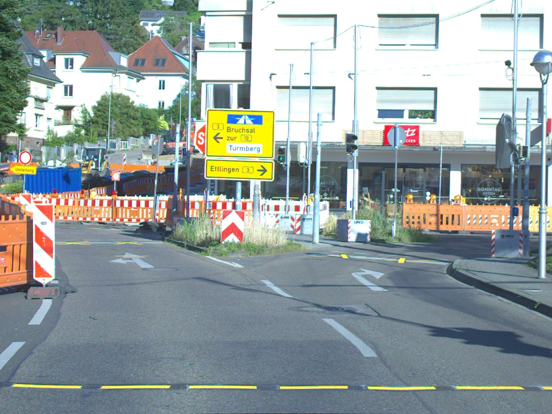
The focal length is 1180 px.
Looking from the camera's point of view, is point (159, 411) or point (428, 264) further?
point (428, 264)

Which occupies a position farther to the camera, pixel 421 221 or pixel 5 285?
pixel 421 221

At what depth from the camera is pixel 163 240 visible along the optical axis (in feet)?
107

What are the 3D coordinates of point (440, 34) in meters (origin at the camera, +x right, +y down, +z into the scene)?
(6.75, -7.04, 48.60)

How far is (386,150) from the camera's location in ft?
157

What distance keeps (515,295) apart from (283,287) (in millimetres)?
3587

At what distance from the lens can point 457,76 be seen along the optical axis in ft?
158

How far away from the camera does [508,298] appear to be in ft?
56.7

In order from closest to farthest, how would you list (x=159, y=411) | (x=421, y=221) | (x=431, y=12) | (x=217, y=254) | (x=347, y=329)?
(x=159, y=411), (x=347, y=329), (x=217, y=254), (x=421, y=221), (x=431, y=12)

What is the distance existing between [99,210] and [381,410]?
39467mm

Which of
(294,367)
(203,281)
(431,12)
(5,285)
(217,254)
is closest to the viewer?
(294,367)

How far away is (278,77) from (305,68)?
124 centimetres

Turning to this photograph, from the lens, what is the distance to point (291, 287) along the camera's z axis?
61.5ft

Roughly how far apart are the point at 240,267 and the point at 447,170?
31910 mm

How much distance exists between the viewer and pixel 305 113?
49666mm

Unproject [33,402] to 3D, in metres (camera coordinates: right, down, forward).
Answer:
(-1.72, 1.38, 8.41)

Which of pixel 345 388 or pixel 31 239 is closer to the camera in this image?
pixel 345 388

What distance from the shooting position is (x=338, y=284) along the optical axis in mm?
19310

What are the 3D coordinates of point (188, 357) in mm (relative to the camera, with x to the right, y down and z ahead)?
(-783, 1334, 10542)

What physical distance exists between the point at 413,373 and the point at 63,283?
383 inches

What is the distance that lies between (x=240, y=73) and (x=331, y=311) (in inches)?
1435

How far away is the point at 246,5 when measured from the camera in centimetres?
5053

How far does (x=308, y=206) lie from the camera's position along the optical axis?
45.5m
